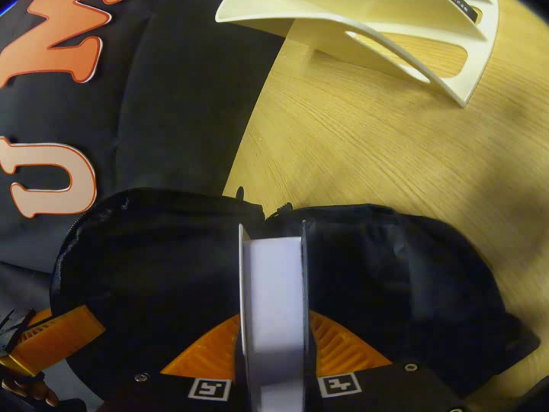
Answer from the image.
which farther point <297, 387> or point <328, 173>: Point <328, 173>
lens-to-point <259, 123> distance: 0.528m
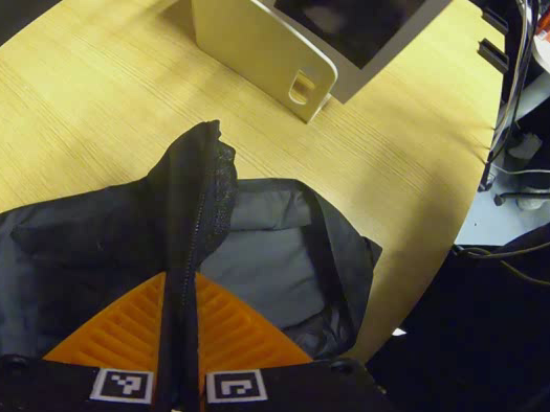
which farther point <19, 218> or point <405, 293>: Point <405, 293>
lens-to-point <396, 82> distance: 0.513m
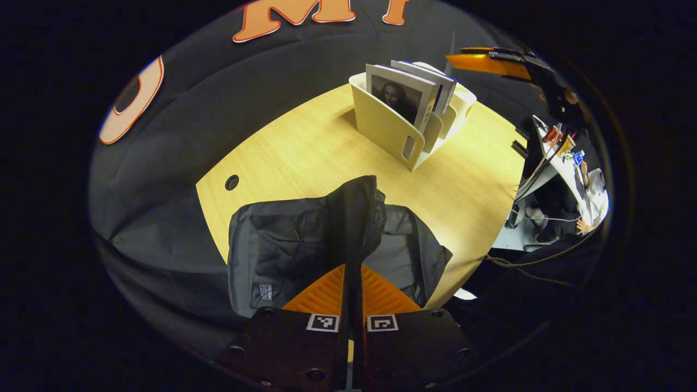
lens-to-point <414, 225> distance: 0.349m
